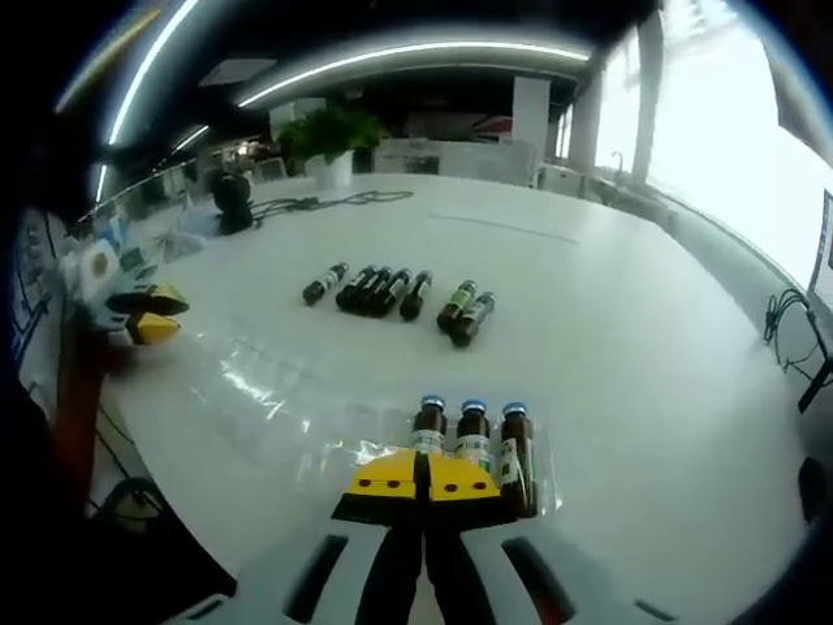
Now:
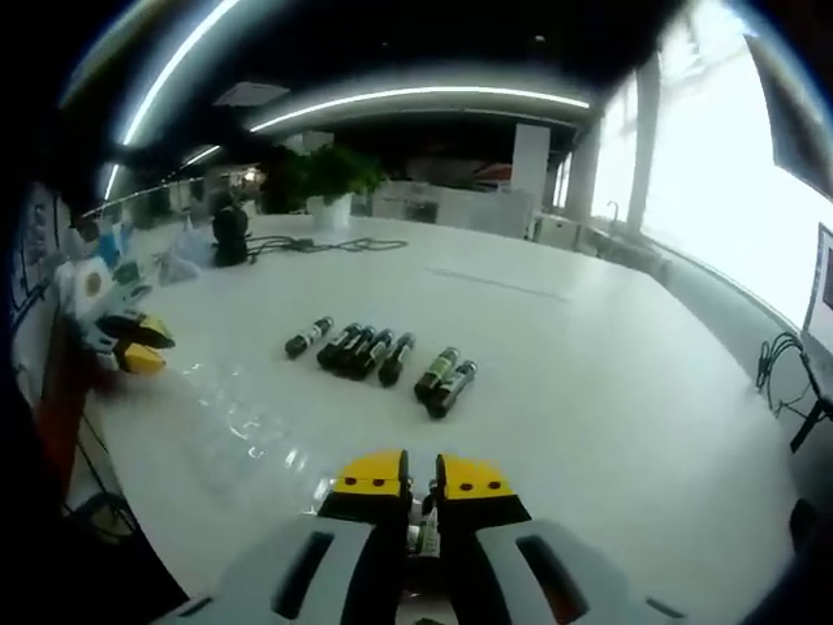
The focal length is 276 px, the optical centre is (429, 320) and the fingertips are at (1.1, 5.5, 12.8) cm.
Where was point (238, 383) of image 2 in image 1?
[257, 333]
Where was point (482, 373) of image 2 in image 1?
[500, 306]
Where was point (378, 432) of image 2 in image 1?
[402, 365]
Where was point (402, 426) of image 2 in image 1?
[427, 357]
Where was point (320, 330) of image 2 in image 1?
[336, 274]
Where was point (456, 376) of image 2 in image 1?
[477, 306]
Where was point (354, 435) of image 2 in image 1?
[380, 369]
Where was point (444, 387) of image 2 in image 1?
[466, 316]
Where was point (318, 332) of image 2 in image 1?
[334, 277]
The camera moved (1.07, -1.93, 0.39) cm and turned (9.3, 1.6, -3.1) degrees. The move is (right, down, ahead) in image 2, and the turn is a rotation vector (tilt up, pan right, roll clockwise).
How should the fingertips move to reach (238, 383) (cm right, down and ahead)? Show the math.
Match in image 1: (257, 333)
Lens distortion: too large to triangulate
Depth by eye ~ 21.2 cm
Right of the camera ~ -18.3 cm
Down from the camera ~ 6.1 cm
From the fingertips = (right, down, depth) - fingertips = (-18.3, 6.1, 21.2) - (1.1, 5.5, 12.8) = (-19.4, 0.6, 8.4) cm
Would the fingertips close on that exact spot? no
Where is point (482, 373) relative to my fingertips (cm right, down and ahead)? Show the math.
Match in image 1: (500, 306)
Lens distortion: too large to triangulate
Depth by eye ~ 26.8 cm
Right of the camera ~ 5.2 cm
Down from the camera ~ 5.3 cm
From the fingertips = (right, down, depth) - fingertips = (5.2, 5.3, 26.8) - (1.1, 5.5, 12.8) = (4.1, -0.2, 14.0) cm
Would the fingertips close on that exact spot? no
